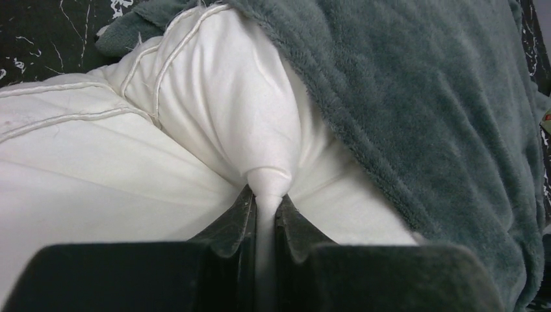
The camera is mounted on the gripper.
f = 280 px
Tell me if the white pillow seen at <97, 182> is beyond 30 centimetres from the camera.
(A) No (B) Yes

A

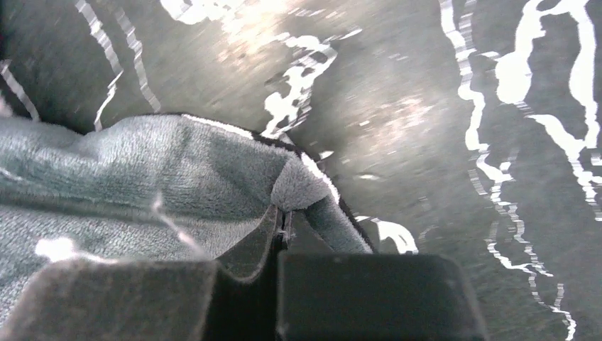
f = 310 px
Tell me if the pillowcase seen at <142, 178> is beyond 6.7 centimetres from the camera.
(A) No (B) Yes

B

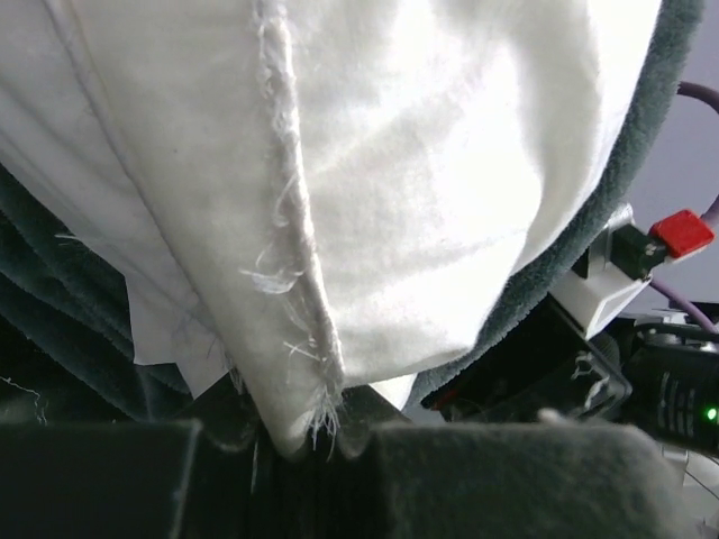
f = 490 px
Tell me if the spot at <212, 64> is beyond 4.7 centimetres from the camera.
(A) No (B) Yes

B

